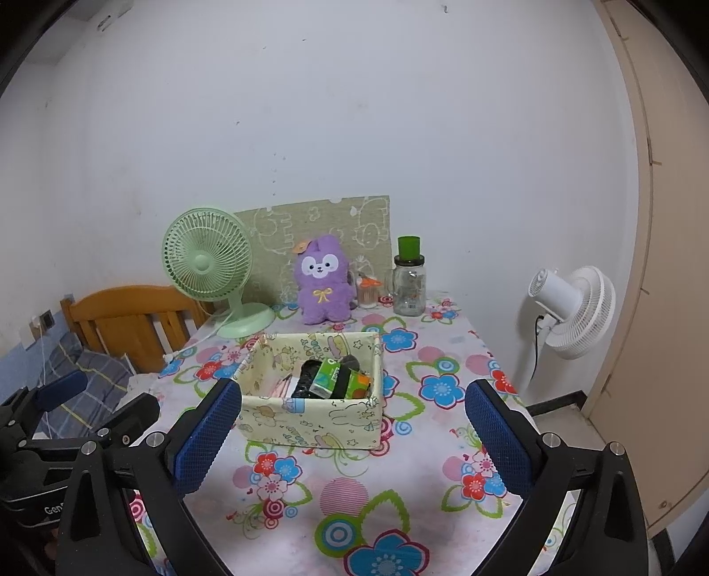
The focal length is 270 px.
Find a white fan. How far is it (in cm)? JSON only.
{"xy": [579, 302], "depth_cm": 57.1}
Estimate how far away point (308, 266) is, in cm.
66.6
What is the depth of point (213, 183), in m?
0.649
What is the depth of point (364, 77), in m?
0.535
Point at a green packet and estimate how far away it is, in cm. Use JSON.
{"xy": [326, 384], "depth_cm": 35.0}
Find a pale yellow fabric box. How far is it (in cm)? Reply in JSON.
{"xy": [350, 425], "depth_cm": 30.1}
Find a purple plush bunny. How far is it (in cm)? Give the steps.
Position in the image: (326, 294)
Endpoints: (319, 237), (329, 320)
Size in pixels = √((329 − 319)² + (320 − 237)²) = 84 px
Physical size ≈ 21.9 cm
Depth = focal length × physical size / size in pixels = 270 × 21.9 / 84 = 70.4 cm
